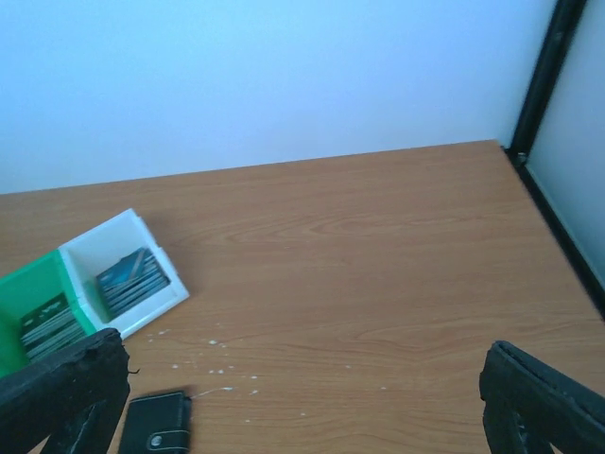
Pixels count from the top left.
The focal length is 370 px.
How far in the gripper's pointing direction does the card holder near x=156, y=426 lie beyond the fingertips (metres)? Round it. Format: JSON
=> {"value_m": 0.19}
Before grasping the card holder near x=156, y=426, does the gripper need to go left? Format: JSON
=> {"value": true}
